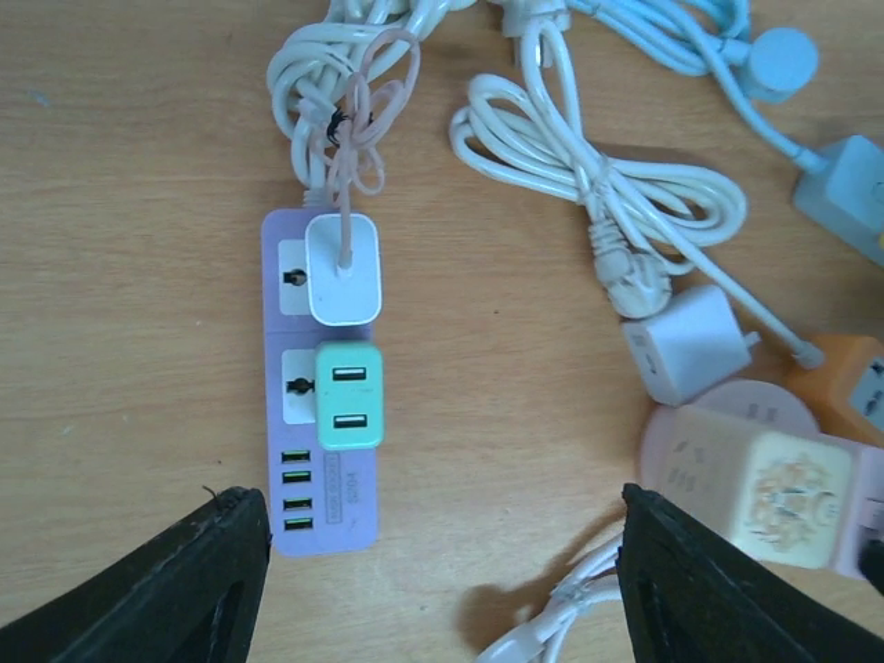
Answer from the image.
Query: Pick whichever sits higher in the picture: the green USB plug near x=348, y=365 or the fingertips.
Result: the green USB plug near x=348, y=365
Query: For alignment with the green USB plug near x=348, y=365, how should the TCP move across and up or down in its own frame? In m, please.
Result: left: 0.036, down: 0.030
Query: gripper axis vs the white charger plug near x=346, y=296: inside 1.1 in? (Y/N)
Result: N
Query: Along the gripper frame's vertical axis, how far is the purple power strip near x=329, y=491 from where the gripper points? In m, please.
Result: down: 0.104
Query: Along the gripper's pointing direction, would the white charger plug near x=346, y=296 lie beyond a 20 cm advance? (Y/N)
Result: N
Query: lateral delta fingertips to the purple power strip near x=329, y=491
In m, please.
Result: left: 0.052
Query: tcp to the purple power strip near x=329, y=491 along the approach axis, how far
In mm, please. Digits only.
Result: 118
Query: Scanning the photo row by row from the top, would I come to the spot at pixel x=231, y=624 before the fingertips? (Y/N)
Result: N
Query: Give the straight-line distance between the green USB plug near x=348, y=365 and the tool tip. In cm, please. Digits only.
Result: 11.6
